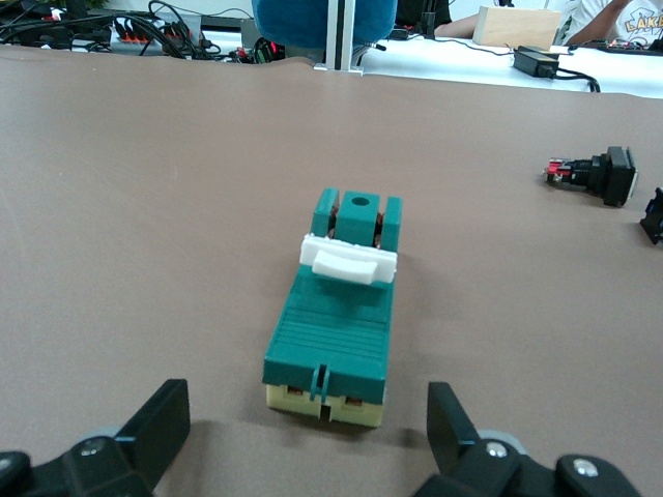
### Which side of the fingers is the load switch at (334,310) on, and how far over? Tell me briefly.
Around 0.4in right.

### How far into the scene is the load switch at (334,310), counting from the camera? Tell me briefly.
Roughly 6.2in from the viewpoint.

### wrist cam: the load switch at (334,310) above or below the jaws' center line, how far
Tell me briefly.
Approximately 1.6in up.

